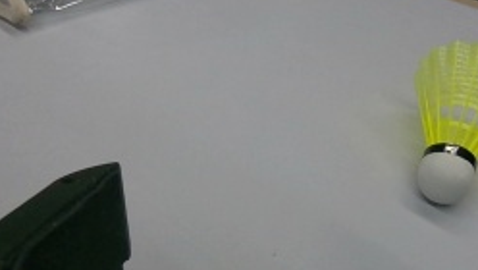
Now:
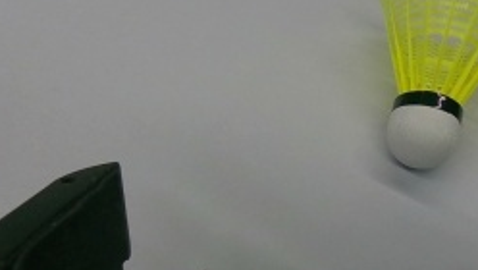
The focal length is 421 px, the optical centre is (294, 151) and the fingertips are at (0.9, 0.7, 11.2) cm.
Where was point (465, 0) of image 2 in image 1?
out of view
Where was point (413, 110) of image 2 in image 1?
[439, 156]
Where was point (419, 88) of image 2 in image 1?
[444, 141]
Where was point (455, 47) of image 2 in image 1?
[472, 115]
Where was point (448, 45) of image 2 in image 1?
[466, 113]
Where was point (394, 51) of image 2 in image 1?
[425, 116]
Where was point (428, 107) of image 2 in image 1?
[451, 154]
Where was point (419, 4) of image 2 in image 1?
[446, 84]
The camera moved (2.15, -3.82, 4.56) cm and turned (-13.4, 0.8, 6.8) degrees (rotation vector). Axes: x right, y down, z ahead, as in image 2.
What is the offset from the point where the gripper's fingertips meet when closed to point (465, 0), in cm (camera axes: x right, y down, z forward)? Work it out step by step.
In image 1: out of view, so can't triangulate
Estimated depth ≈ 15.4 cm
Right of the camera = (x - centre x) × depth / focal length = (465 - 294) × 15.4 / 421 = 6.3 cm
Down from the camera = (y - centre y) × depth / focal length = (0 - 151) × 15.4 / 421 = -5.5 cm
Offset = (right, down, depth) - fingertips = (6.3, -5.5, 15.4) - (0.9, 0.7, 11.2) = (5.4, -6.2, 4.2) cm
Would the fingertips close on that exact spot? no
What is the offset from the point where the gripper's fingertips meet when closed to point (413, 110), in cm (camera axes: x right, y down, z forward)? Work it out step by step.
In image 1: (439, 156)
Lens distortion: small
Without the rotation = (439, 156) rotated by (13.4, -0.8, -6.8) degrees = (430, 39)
Shift in y = 39 - 110 = -71 px
Pixels from centre = 39 - 151 = -112 px
Depth = (focal length × move down - pixels from centre × move ahead) / shift = (421 × (-3.82) - (-112) × 4.56) / (-71) = (-1608.22 - (-510.72)) / (-71) = -1097.5 / (-71) = 15.5 cm
Right of the camera = (x - centre x) × depth / focal length = (413 - 294) × 15.5 / 421 = 4.4 cm
Down from the camera = (y - centre y) × depth / focal length = (110 - 151) × 15.5 / 421 = -1.5 cm
Offset = (right, down, depth) - fingertips = (4.4, -1.5, 15.5) - (0.9, 0.7, 11.2) = (3.5, -2.2, 4.3) cm
Would the fingertips close on that exact spot? no
